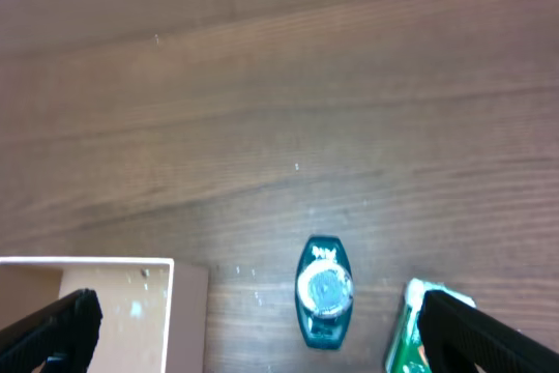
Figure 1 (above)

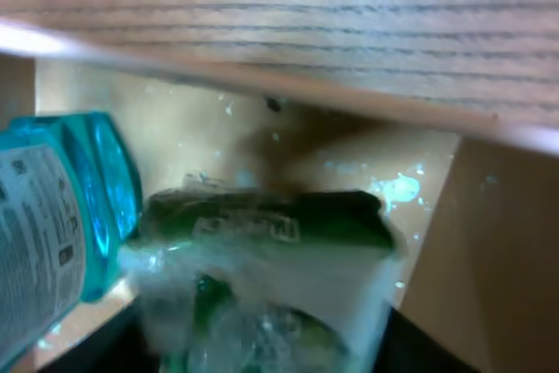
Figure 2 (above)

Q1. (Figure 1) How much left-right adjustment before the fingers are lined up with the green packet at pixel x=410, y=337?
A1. Best guess: 13.7 cm to the right.

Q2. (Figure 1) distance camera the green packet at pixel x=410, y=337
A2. Approximately 29.6 cm.

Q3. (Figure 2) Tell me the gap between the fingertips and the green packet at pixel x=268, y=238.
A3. Around 4.3 cm, I'd say.

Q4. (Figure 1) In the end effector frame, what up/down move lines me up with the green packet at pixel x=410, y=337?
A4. A correction of 17.4 cm down.

